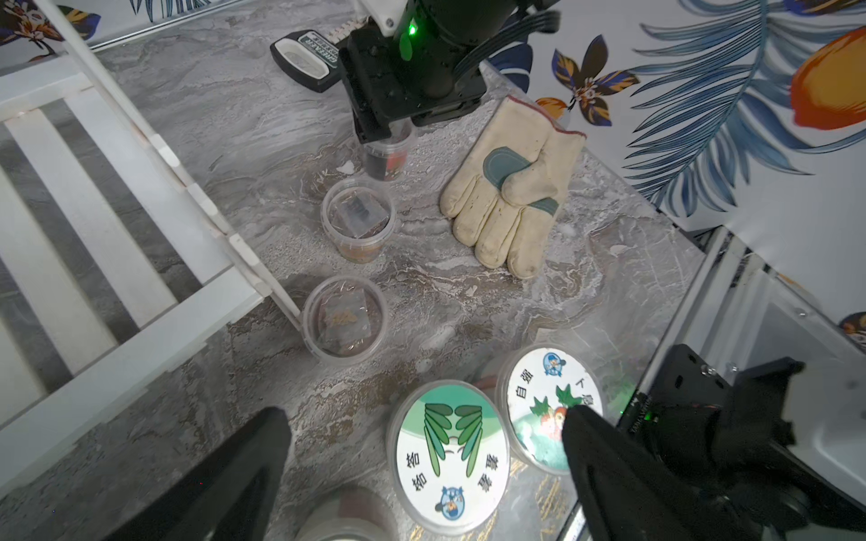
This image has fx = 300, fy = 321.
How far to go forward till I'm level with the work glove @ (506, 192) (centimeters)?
That'd be 30.0 centimeters.
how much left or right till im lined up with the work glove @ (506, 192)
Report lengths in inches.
I'd say 3.9 inches to the right.
